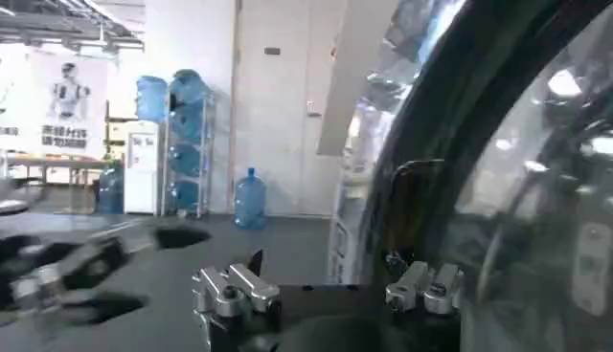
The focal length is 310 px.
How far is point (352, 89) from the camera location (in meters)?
1.426
